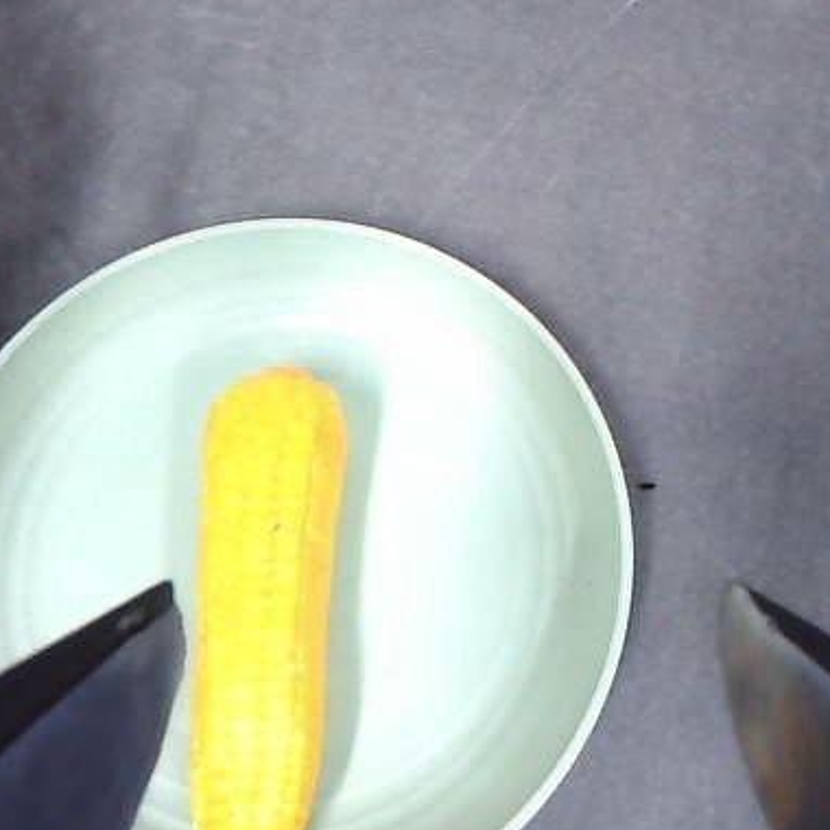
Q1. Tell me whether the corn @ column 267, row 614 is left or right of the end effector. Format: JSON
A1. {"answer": "left"}

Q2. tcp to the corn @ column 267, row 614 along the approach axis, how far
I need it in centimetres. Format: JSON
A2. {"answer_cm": 10.4}

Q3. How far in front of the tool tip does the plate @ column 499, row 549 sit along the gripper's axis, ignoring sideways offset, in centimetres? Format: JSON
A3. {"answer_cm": 14.7}

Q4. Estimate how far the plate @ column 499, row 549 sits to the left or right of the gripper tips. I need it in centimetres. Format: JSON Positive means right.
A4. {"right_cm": 1.5}

